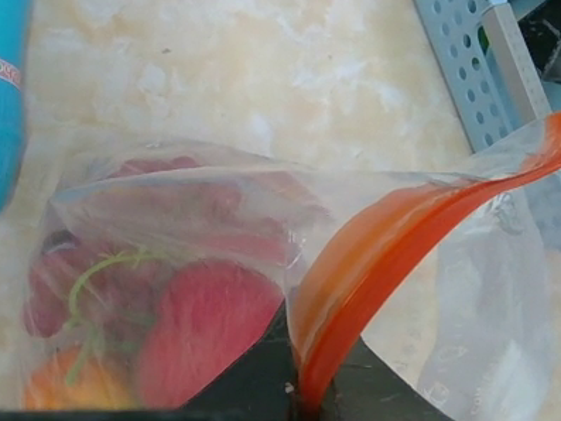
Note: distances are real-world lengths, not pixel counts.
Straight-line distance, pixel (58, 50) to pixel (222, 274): 16 cm.
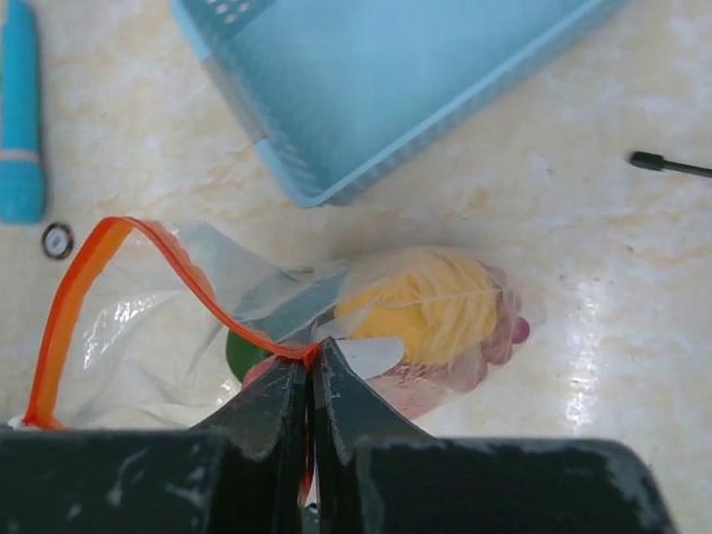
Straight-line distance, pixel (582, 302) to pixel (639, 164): 11 cm.
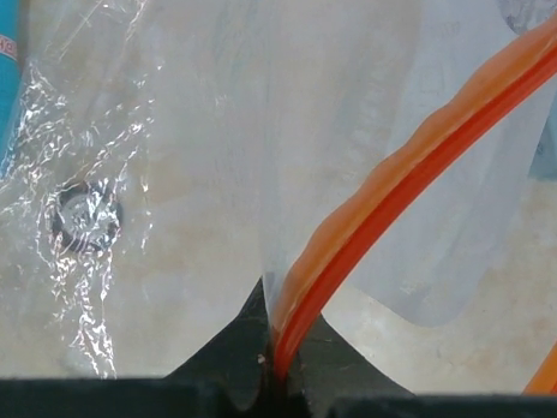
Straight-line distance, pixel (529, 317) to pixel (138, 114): 28 cm.
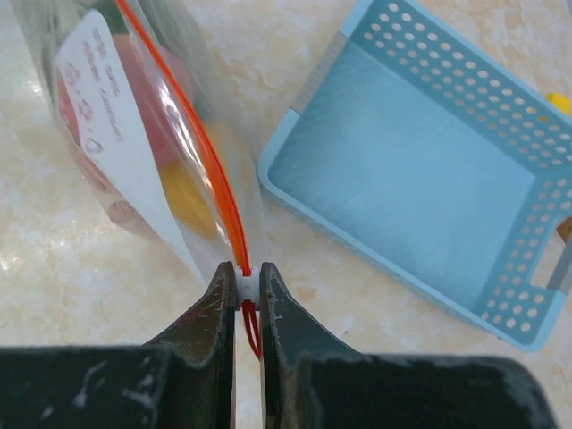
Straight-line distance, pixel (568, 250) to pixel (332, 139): 24 cm.
